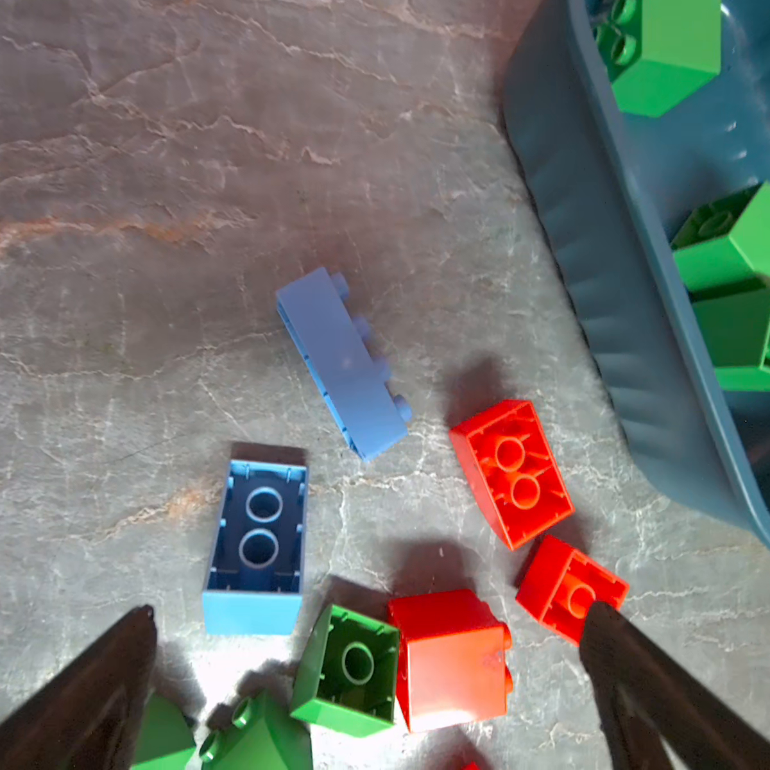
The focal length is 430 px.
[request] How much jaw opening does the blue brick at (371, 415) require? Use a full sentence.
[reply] The estimated width of the blue brick at (371, 415) is 2.1 centimetres.
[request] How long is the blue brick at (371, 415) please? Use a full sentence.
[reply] Lengthwise, the blue brick at (371, 415) comes in at around 6.3 centimetres.
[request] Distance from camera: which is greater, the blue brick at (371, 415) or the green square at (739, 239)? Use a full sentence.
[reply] Between the blue brick at (371, 415) and the green square at (739, 239), the object deeper in the scene is the green square.
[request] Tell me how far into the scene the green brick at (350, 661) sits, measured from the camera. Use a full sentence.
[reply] Along the camera's viewing axis, the green brick at (350, 661) is 17.0 centimetres out.
